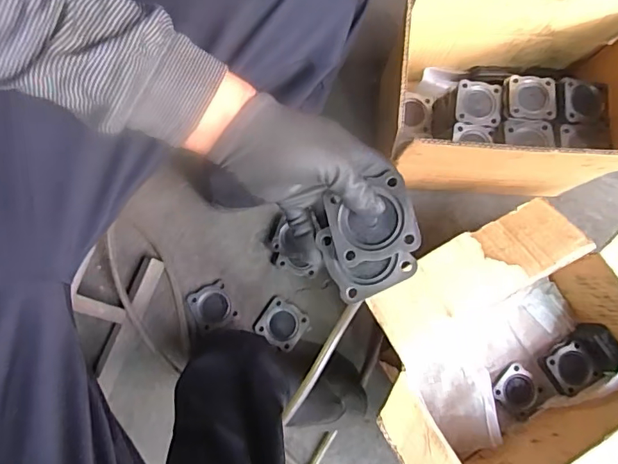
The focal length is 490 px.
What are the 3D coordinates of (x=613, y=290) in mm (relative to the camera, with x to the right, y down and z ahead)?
(422, 81, 677)

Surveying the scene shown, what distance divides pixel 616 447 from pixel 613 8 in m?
0.579

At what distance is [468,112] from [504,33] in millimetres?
123

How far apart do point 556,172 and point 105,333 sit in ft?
2.291

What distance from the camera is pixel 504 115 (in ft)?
2.417

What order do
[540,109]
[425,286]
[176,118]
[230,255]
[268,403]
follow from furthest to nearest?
[230,255]
[540,109]
[425,286]
[268,403]
[176,118]

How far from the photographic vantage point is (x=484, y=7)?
66.0cm

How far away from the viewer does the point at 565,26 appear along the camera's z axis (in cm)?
69.4

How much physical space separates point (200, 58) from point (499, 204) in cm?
66.3

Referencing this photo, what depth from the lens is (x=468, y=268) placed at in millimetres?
652

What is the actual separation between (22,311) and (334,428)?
0.485 m

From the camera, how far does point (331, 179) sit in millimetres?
364

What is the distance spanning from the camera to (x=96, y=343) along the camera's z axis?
72.3 centimetres

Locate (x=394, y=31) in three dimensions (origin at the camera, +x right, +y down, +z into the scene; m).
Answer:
(0.157, -0.367, 0.893)

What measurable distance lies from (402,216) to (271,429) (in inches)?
11.59

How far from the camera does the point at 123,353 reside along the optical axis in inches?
28.54

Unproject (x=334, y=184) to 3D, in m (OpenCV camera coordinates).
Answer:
(0.019, -0.036, 0.368)

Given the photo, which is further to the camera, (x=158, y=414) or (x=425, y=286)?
(x=158, y=414)

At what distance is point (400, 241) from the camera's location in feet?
1.307

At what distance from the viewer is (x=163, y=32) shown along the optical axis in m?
0.315

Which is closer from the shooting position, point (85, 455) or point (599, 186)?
point (85, 455)

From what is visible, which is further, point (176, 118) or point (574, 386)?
point (574, 386)

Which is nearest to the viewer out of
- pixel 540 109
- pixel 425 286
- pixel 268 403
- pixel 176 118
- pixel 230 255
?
pixel 176 118
